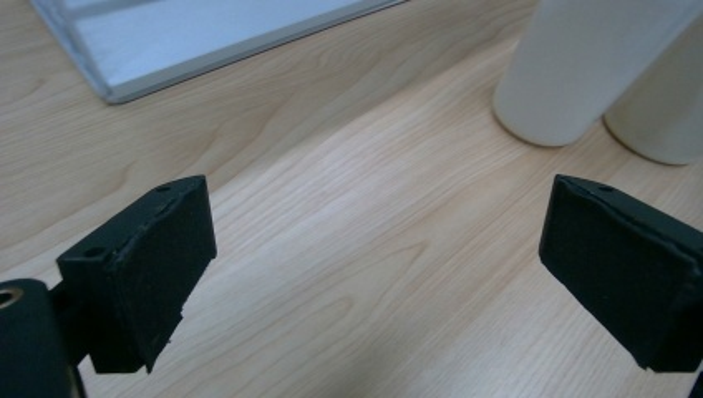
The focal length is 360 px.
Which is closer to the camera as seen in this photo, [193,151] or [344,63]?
[193,151]

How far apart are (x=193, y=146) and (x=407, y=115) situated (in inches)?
5.45

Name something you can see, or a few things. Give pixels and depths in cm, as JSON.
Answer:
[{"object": "cup", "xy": [579, 67], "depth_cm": 19.3}]

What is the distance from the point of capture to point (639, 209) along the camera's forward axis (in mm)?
72

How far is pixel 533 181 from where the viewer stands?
0.744 feet

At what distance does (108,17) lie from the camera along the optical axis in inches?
10.01

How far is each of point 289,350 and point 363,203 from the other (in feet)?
0.282

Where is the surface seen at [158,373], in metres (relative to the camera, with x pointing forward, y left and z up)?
(0.144, 0.078, -0.071)

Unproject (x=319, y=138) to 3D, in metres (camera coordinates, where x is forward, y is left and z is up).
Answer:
(0.226, 0.020, 0.038)

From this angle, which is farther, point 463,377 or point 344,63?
point 344,63

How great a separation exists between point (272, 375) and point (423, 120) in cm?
18.0

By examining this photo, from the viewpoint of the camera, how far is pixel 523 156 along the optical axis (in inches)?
9.37

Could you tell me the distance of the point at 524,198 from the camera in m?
0.218

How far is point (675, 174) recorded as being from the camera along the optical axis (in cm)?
24.4

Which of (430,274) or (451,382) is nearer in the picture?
(451,382)

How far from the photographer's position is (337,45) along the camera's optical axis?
0.285 metres

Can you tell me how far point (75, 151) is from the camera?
19.8 cm

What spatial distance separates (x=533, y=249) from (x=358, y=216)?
98 mm
